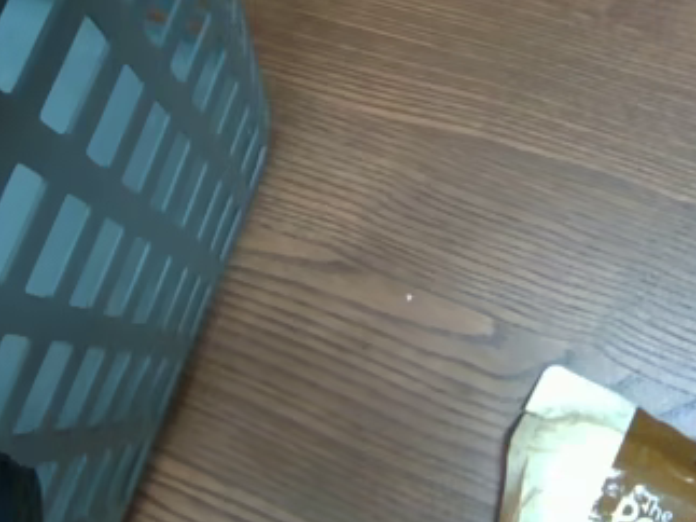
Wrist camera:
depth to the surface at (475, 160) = 360 millimeters.
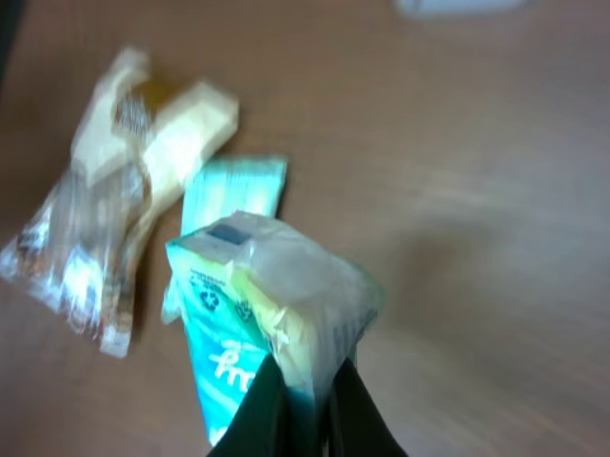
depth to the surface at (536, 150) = 258 millimeters.
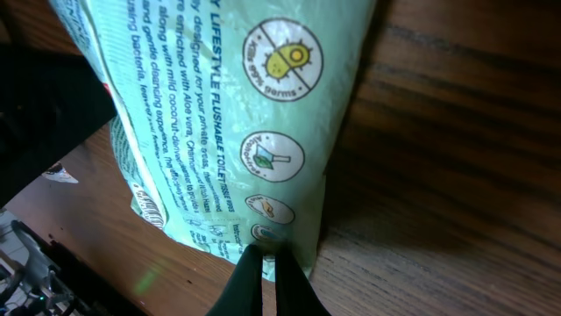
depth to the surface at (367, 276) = 93 millimeters.
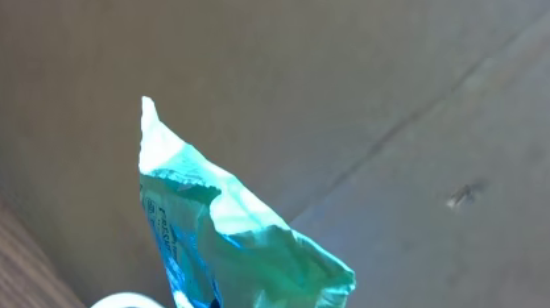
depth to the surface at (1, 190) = 291 millimeters.
